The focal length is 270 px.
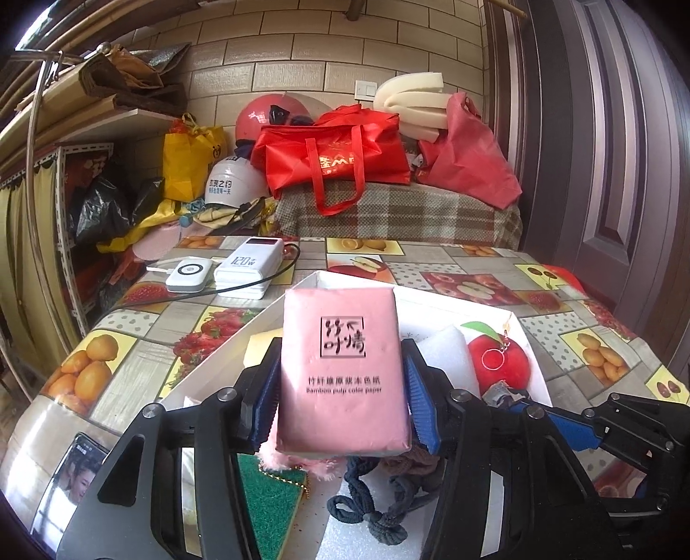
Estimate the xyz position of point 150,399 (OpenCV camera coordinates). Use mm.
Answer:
(-159, 98, 163)

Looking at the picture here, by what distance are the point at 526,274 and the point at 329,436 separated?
56.9 centimetres

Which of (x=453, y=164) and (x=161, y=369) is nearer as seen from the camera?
(x=161, y=369)

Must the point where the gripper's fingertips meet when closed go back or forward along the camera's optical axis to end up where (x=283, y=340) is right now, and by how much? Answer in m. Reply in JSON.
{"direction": "back", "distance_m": 0.028}

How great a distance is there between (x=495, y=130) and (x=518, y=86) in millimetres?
213

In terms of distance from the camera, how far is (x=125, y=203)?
0.618 m

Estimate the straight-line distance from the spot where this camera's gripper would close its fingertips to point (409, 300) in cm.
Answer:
18.1

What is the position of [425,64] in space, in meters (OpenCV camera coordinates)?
(0.343, -0.888, 0.770)

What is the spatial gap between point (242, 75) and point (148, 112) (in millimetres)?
459

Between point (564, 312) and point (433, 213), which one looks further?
point (433, 213)

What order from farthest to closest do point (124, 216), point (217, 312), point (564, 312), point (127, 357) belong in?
point (124, 216) > point (564, 312) > point (217, 312) > point (127, 357)

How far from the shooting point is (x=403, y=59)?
29.93 inches

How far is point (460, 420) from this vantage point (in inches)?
2.62

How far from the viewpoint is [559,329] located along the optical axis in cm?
29.7

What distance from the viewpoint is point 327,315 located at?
0.106 metres

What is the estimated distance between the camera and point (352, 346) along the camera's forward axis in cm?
9.9

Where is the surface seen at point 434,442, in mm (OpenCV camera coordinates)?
(27, 46, 63)

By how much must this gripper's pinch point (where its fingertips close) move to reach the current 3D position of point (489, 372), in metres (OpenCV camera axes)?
(0.116, 0.036, 0.046)

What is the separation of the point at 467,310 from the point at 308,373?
237 millimetres

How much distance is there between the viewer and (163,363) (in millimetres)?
203

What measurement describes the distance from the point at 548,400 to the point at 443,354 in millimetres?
100

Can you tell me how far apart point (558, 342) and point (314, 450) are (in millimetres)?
367

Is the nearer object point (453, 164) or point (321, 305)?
point (321, 305)

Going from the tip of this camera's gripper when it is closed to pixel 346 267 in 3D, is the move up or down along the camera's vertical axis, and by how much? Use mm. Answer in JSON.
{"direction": "up", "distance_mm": 60}

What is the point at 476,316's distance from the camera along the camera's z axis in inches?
10.68

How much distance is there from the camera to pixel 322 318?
10.5 cm

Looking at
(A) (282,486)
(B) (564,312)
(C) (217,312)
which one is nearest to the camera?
(A) (282,486)
